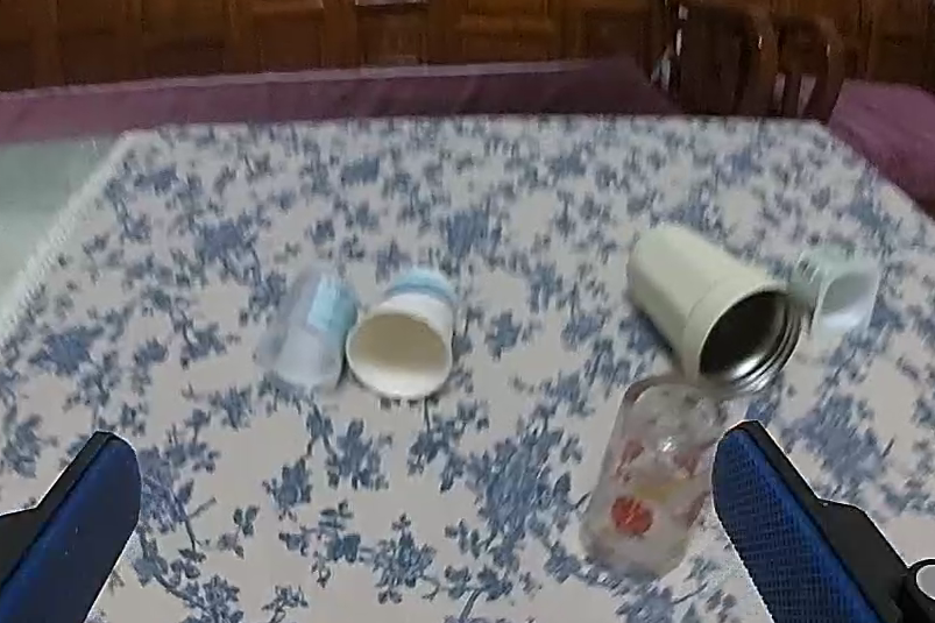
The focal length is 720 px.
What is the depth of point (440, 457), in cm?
43.5
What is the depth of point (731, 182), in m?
0.772
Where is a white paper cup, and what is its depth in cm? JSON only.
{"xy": [401, 347], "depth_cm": 47.3}
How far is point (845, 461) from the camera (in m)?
0.409
